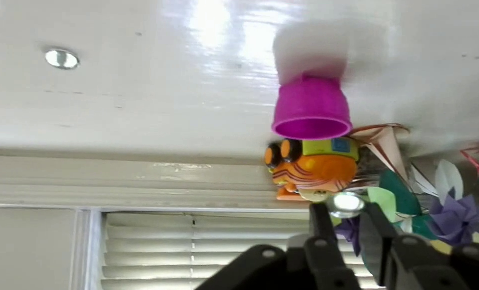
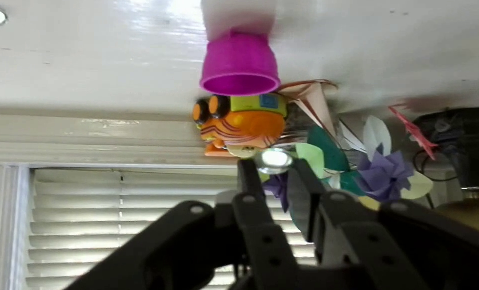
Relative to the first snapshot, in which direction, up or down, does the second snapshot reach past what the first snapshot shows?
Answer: Down
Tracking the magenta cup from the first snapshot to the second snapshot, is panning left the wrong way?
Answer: No
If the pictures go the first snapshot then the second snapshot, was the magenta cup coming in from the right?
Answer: Yes
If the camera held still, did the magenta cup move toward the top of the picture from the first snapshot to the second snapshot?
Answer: Yes
